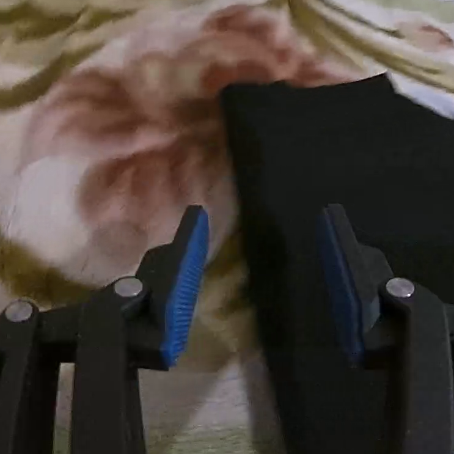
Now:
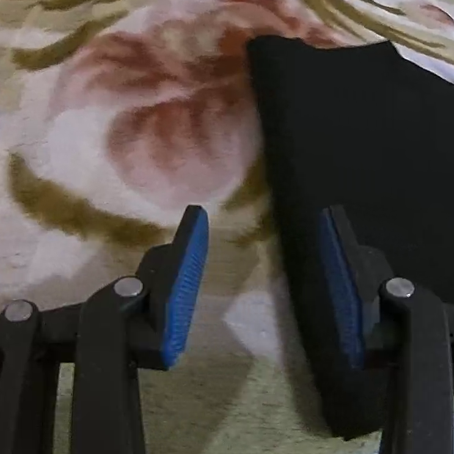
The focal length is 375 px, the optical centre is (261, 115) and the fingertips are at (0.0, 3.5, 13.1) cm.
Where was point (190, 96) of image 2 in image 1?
[169, 144]
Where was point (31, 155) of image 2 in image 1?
[0, 213]
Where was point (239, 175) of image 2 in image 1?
[217, 239]
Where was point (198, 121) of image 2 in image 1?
[177, 174]
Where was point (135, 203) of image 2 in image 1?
[107, 271]
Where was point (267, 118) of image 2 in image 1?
[243, 180]
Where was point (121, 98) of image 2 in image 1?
[96, 146]
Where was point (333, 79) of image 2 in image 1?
[325, 125]
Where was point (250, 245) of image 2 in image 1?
[227, 318]
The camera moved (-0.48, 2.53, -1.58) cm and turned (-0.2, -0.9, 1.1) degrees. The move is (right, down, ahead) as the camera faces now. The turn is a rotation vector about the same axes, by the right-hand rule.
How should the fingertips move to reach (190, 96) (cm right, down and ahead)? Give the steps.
In image 1: (169, 144)
Lens distortion: small
Corrected for the turn = (169, 144) rotated by (0.2, 0.9, -1.1) degrees = (176, 144)
Shift in y = 144 - 96 = 48 px
Pixels from centre = 144 - 115 = 29 px
Depth = (focal length × move down - pixels from centre × move ahead) / shift = (375 × 2.53 - 29 × (-1.58)) / 48 = (948.75 - (-45.82)) / 48 = 994.57 / 48 = 20.7 cm
Right of the camera = (x - centre x) × depth / focal length = (190 - 261) × 20.7 / 375 = -3.9 cm
Down from the camera = (y - centre y) × depth / focal length = (96 - 115) × 20.7 / 375 = -1.0 cm
Offset = (right, down, depth) - fingertips = (-3.9, -1.0, 20.7) - (0.0, 3.5, 13.1) = (-3.9, -4.5, 7.6) cm
Is that point where the fingertips would close? no
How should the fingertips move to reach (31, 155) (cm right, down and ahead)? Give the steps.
In image 1: (0, 213)
Lens distortion: too large to triangulate
Estimated depth ≈ 14.4 cm
Right of the camera ≈ -10.2 cm
Down from the camera ≈ 1.8 cm
Offset = (right, down, depth) - fingertips = (-10.2, 1.8, 14.4) - (0.0, 3.5, 13.1) = (-10.2, -1.7, 1.3) cm
Is that point where the fingertips would close? no
